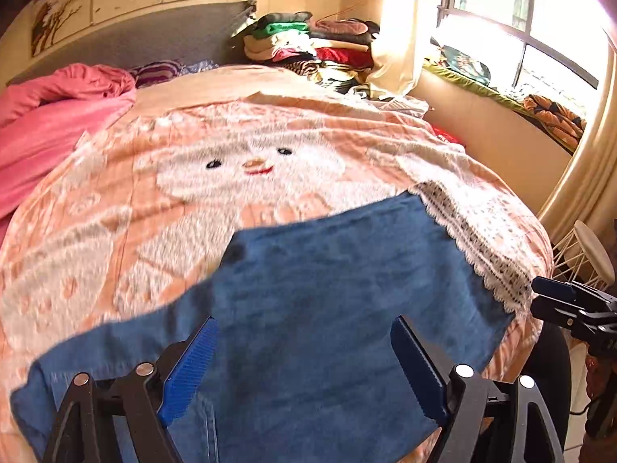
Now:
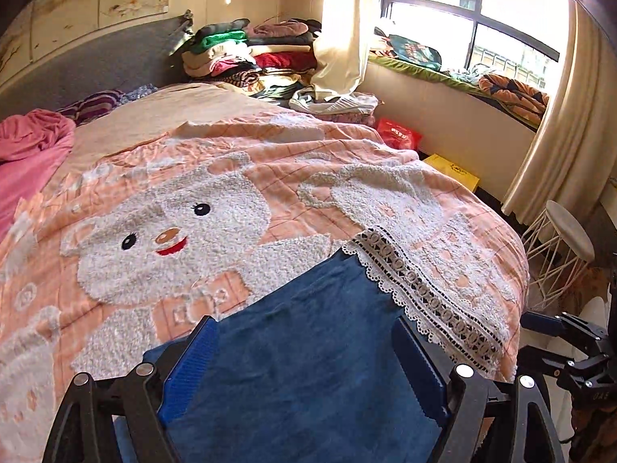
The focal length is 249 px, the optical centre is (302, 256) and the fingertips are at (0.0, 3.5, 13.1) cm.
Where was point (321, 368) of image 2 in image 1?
[394, 262]
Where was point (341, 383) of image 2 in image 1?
[409, 279]
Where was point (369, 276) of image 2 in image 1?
[428, 212]
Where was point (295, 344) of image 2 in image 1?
[376, 241]
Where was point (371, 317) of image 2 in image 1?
[430, 239]
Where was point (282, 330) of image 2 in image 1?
[364, 230]
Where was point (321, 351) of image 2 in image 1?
[395, 250]
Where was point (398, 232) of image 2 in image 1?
[450, 190]
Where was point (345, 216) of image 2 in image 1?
[406, 175]
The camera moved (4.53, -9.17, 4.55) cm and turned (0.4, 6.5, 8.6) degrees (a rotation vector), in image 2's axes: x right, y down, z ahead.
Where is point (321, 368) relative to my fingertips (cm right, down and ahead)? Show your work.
In image 1: (394, 262)
Lens distortion: small
With the camera's turn undone = (394, 262) rotated by (-0.4, -6.5, -8.6) degrees = (363, 252)
Parallax in y = 252 - 368 = -116 px
Pixels from centre = 252 - 256 = -4 px
Depth = (focal length * move down - pixels from centre * move ahead) / parallax = (249 * (-9.17) - (-4) * 4.55) / (-116) = (-2283.33 - (-18.2)) / (-116) = -2265.13 / (-116) = 19.5 cm
Right of the camera ≈ 1.6 cm
Down from the camera ≈ 9.5 cm
Offset = (right, down, depth) - fingertips = (1.6, 9.5, 19.5) - (0.0, 3.5, 13.1) = (1.6, 6.0, 6.4) cm
Between the fingers? no
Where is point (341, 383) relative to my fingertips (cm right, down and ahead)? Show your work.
In image 1: (409, 279)
Lens distortion: too large to triangulate
Depth by eye ≈ 18.1 cm
Right of the camera ≈ 3.1 cm
Down from the camera ≈ 10.3 cm
Offset = (right, down, depth) - fingertips = (3.1, 10.3, 18.1) - (0.0, 3.5, 13.1) = (3.1, 6.8, 5.0) cm
Between the fingers? no
